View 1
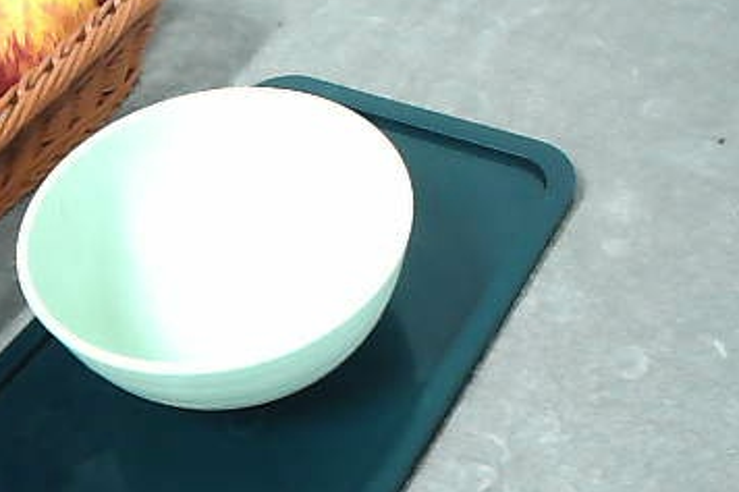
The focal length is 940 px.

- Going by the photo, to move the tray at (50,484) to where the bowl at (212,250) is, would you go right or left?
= right
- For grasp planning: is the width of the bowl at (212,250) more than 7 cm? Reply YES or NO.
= YES.
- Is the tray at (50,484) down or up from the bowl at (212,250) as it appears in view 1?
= down
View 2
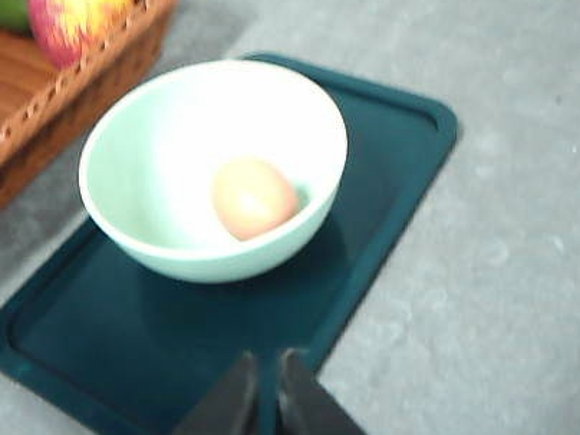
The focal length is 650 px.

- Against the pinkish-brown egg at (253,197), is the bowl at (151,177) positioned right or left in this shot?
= left
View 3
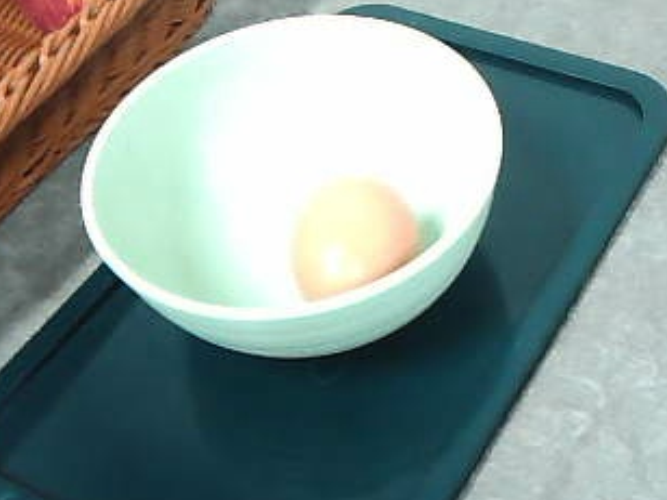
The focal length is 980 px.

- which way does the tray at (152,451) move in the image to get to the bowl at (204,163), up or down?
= up
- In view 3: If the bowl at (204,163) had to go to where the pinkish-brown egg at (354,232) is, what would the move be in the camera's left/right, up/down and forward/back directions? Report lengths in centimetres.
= 5.5 to the right, 2.7 down, 2.0 back
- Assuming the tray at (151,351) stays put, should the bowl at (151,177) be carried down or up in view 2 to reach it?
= down
